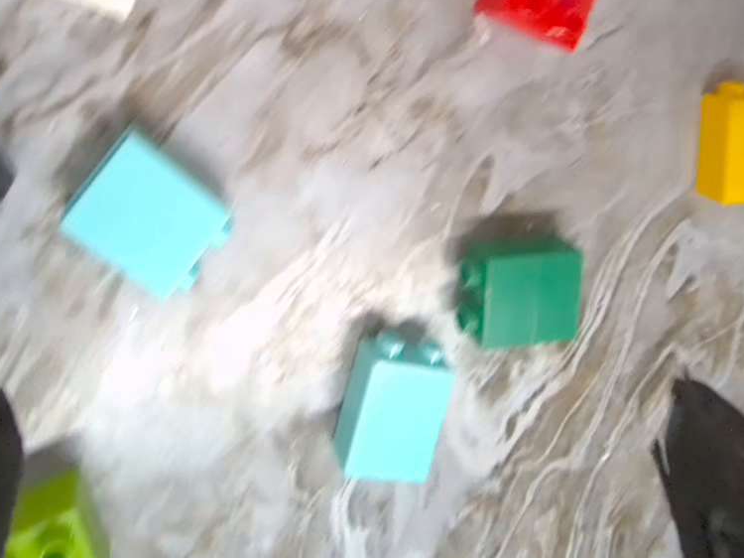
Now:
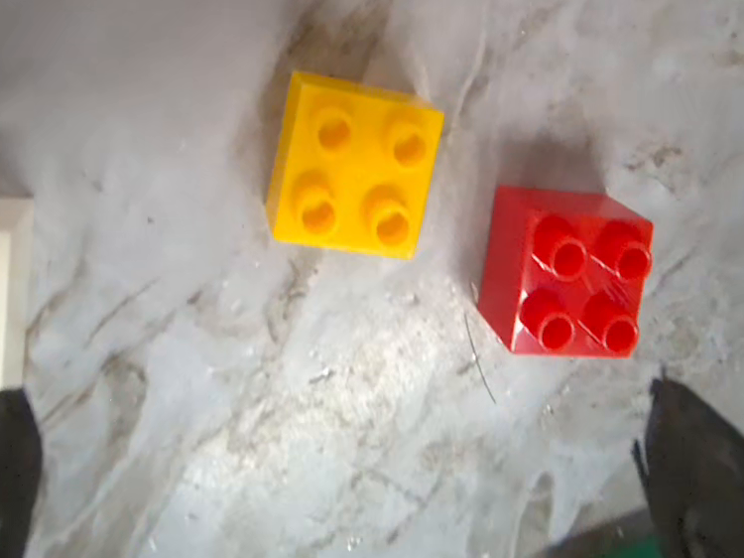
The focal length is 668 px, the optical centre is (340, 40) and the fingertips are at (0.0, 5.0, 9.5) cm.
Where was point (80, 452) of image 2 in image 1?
[181, 7]
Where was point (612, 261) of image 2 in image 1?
out of view
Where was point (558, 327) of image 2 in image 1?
[536, 7]
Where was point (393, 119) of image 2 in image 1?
out of view
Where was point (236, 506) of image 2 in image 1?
[275, 95]
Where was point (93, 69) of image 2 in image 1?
out of view
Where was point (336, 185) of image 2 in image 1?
out of view
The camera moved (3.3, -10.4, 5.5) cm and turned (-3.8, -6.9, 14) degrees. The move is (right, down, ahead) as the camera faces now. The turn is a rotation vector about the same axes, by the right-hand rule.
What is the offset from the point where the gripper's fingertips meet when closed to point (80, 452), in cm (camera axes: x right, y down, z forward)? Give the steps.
Same point in image 1: (181, 7)
Lens distortion: small
With the camera's turn undone = (181, 7) rotated by (3.8, 6.9, -14) degrees = (254, -7)
Parallax in y = -7 - 452 = -459 px
Pixels from centre = -7 - 40 = -47 px
Depth = (focal length * move down - pixels from centre * move ahead) / parallax = (668 * (-10.4) - (-47) * 5.5) / (-459) = (-6947.2 - (-258.5)) / (-459) = -6688.7 / (-459) = 14.6 cm
Right of the camera ≈ -5.7 cm
Down from the camera ≈ 8.4 cm
Offset = (right, down, depth) - fingertips = (-5.7, 8.4, 14.6) - (0.0, 5.0, 9.5) = (-5.7, 3.4, 5.1) cm
Is that point where the fingertips would close? no
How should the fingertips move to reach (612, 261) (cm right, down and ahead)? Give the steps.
Same point in image 1: out of view, so can't triangulate
Estimated depth ≈ 15.0 cm
Right of the camera ≈ 6.1 cm
Down from the camera ≈ 4.6 cm
Offset = (right, down, depth) - fingertips = (6.1, 4.6, 15.0) - (0.0, 5.0, 9.5) = (6.1, -0.4, 5.5) cm
Is that point where the fingertips would close? no
